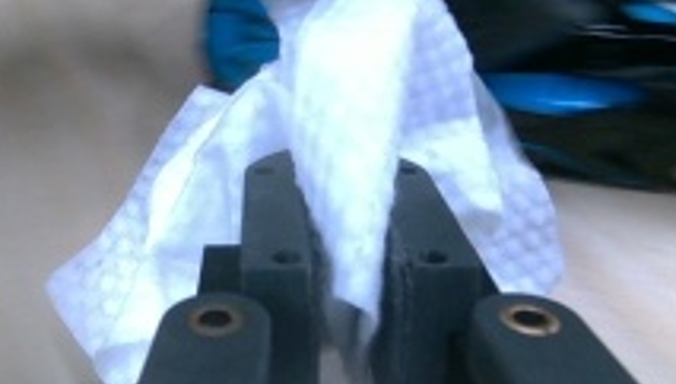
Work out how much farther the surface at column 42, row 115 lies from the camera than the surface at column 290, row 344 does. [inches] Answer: about 4in
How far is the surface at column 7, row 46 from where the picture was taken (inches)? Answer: about 8in
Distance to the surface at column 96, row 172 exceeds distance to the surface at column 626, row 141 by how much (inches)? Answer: about 1in
